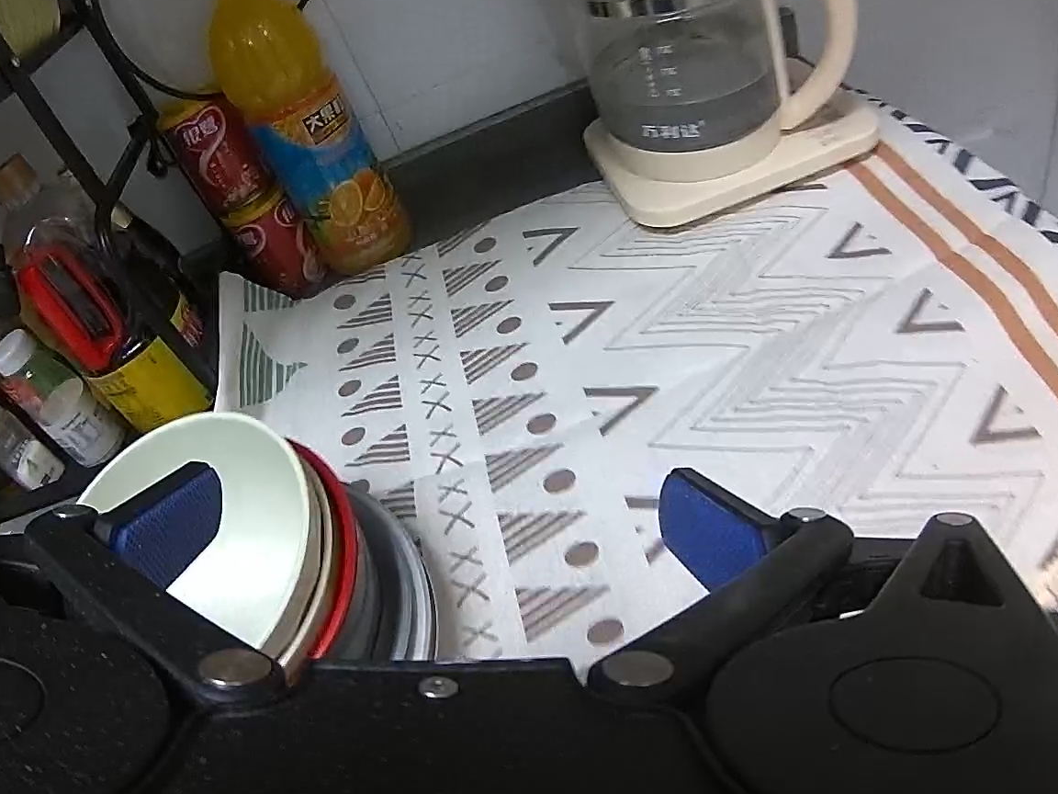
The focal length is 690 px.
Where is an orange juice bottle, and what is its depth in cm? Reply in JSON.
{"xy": [272, 70], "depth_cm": 46.1}
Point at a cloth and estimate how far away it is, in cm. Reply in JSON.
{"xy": [879, 344], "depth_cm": 33.6}
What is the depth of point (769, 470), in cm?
31.9
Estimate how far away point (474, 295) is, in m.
0.507
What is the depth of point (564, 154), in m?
0.580
